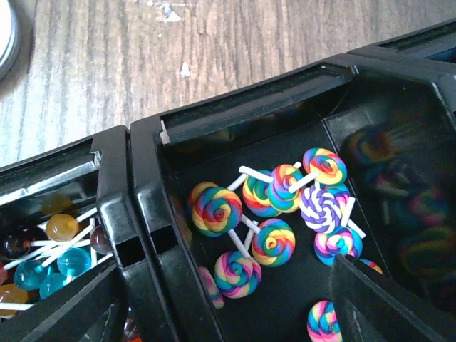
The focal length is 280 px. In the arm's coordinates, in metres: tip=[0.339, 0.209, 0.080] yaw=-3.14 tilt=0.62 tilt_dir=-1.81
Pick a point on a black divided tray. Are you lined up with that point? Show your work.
Black divided tray: at (142, 206)
Where the gripper would land, going straight down: (213, 251)
Error right in the image ≈ -0.029 m
Error up in the image ≈ 0.021 m
Image right, in the arm's axes = (cos(yaw), sin(yaw)) = (cos(-3.14), sin(-3.14)) = (-1.000, -0.002)
Image up, in the arm's axes = (-sin(yaw), cos(yaw)) = (0.002, -1.000)
Move = error right · image right + error up · image up = -0.029 · (-1.000, -0.002) + 0.021 · (0.002, -1.000) = (0.029, -0.021) m
New position = tip + move = (0.339, 0.209) + (0.029, -0.021) = (0.368, 0.188) m
Distance to move = √(0.029² + (-0.021)²) = 0.036 m
Lined up (within 0.02 m)? 0.036 ≥ 0.02, so no
